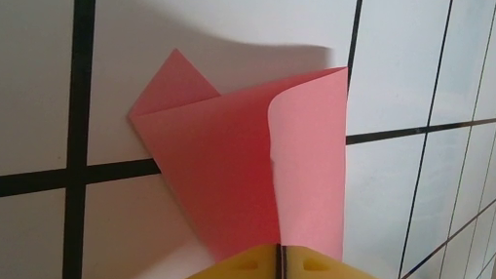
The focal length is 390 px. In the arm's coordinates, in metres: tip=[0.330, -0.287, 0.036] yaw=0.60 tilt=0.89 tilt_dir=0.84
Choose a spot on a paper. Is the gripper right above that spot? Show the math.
Paper: at (250, 160)
Where the gripper would land: (219, 232)
Gap right in the picture ≈ 0.012 m
Gap up in the picture ≈ 0.018 m
Picture right, in the arm's axes = (cos(yaw), sin(yaw)) = (cos(0.60), sin(0.60)) = (0.825, 0.565)
Picture up, in the arm's axes = (-sin(yaw), cos(yaw)) = (-0.565, 0.825)
Move = gap right * picture right + gap up * picture up = 0.012 * (0.825, 0.565) + 0.018 * (-0.565, 0.825) = (0.000, 0.022) m
Goal = tip + move = (0.330, -0.287) + (0.000, 0.022) = (0.330, -0.265) m
Distance to move = sqrt(0.000^2 + 0.022^2) = 0.022 m
Lined up (within 0.02 m)? 0.022 >= 0.02, so no
